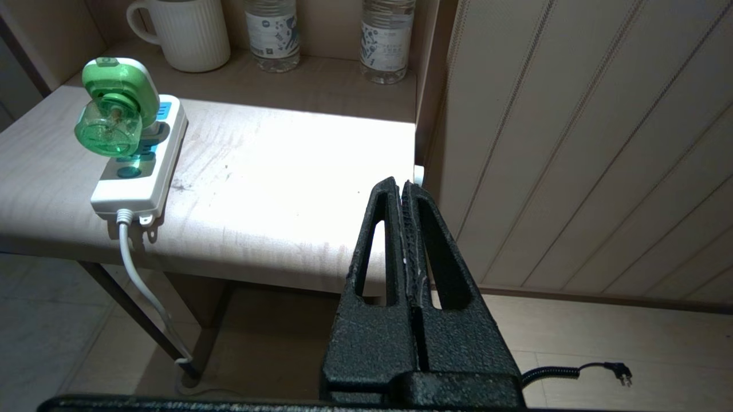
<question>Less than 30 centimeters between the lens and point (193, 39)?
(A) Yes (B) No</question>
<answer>B</answer>
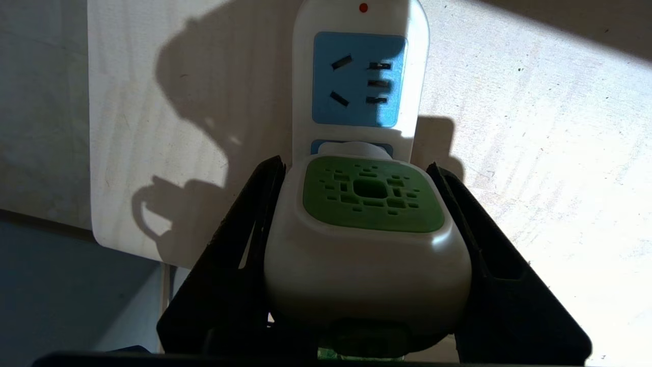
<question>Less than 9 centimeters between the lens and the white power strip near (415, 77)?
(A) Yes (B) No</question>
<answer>B</answer>
